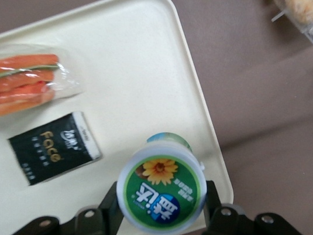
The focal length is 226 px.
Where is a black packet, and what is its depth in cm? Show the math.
Pixel: (53, 147)
Edges: (45, 124), (64, 172)
Span in the image = sqrt((64 - 45)**2 + (172 - 124)**2) = 52 px
True span ~ 5.2 cm
Depth = focal length * true span / span in the image = 226 * 5.2 / 52 = 22.6 cm
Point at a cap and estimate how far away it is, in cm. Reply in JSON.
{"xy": [163, 207], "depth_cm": 13.4}
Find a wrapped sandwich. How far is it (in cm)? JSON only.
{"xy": [24, 85], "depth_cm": 21.4}
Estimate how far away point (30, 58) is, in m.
0.213
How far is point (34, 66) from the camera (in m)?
0.218
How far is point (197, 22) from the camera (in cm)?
24.7
